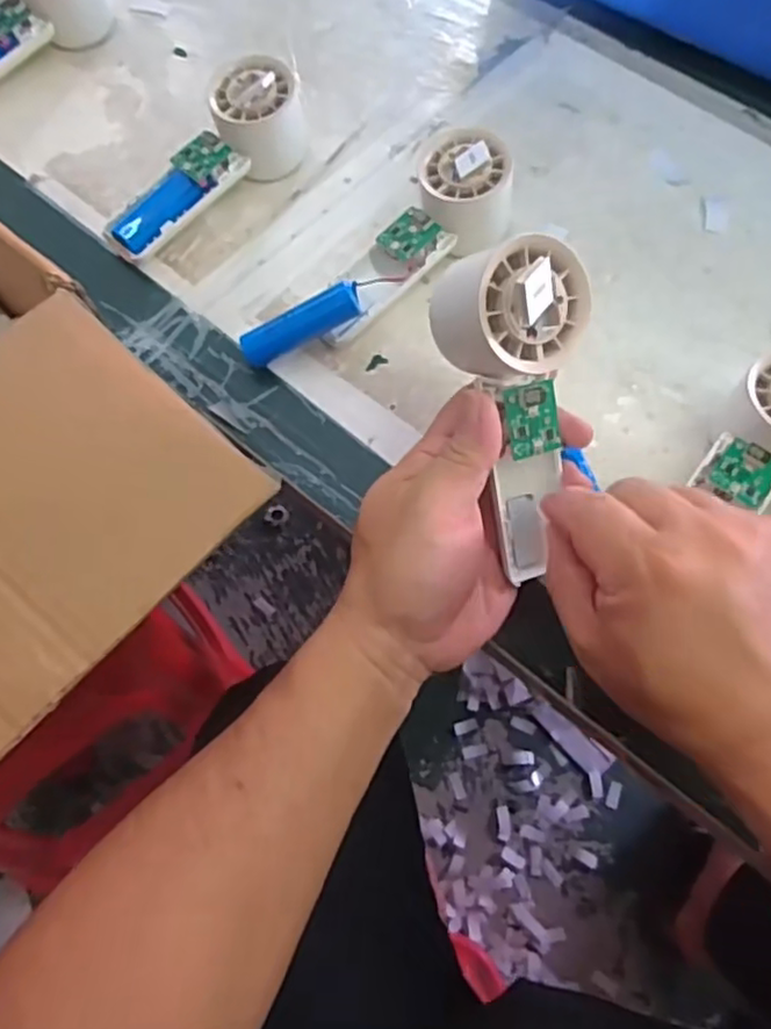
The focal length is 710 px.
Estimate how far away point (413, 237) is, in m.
0.401
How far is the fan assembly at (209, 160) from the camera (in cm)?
46.3
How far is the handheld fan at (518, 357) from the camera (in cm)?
33.4
